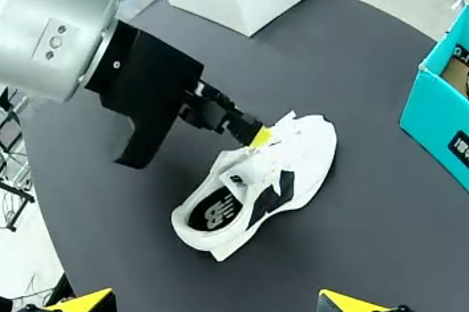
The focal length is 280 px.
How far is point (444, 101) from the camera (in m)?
0.28
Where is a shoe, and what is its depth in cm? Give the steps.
Position in the image: (253, 185)
Opposite edges: (234, 150), (277, 212)
Size in pixels = sqrt((277 - 234)**2 + (212 - 150)**2) = 75 px
Real size ~ 11.1 cm
Distance from the camera = focal length * real size / size in pixels = 280 * 11.1 / 75 = 41.4 cm
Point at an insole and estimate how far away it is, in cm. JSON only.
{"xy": [214, 213], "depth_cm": 42.3}
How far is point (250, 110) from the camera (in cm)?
51.5
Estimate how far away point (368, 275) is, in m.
0.36
